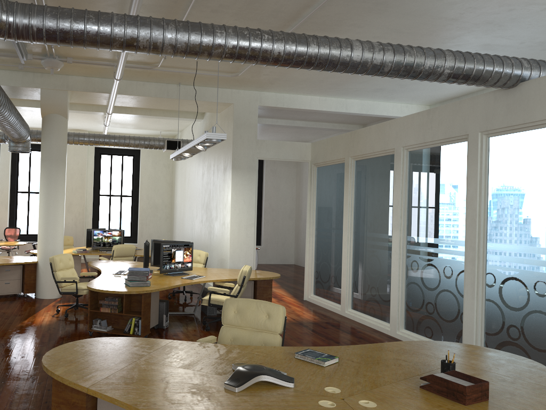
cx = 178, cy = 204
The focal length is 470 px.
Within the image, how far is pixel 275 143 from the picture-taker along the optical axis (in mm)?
10122

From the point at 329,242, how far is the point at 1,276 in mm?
6585

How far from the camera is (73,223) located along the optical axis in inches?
623

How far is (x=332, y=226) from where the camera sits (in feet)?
30.9

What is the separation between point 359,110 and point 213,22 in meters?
5.40

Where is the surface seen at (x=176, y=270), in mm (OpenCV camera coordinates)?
(-31, 1139, 8179)

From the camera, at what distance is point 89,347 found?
3770 millimetres

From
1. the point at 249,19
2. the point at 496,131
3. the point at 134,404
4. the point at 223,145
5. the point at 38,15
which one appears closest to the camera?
the point at 134,404

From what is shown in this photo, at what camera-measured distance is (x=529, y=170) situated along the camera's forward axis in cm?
527

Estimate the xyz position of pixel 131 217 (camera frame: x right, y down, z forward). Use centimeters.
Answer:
(-165, 42, 1674)

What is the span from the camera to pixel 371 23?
633 cm

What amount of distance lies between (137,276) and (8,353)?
6.49 ft

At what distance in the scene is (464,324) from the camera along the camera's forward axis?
6.00 meters

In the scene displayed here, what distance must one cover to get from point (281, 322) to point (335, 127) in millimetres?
10141

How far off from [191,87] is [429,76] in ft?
17.6

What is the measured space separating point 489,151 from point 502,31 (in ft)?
6.37

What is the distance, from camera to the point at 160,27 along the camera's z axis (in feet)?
14.7

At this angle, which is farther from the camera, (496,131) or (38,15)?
(496,131)

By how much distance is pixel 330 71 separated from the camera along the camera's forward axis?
198 inches

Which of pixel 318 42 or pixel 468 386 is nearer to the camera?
pixel 468 386

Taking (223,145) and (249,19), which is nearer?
(249,19)

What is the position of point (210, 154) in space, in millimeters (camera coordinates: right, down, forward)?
(788, -1261, 11711)

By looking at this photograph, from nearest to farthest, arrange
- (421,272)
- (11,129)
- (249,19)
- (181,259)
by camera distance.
(249,19), (421,272), (181,259), (11,129)
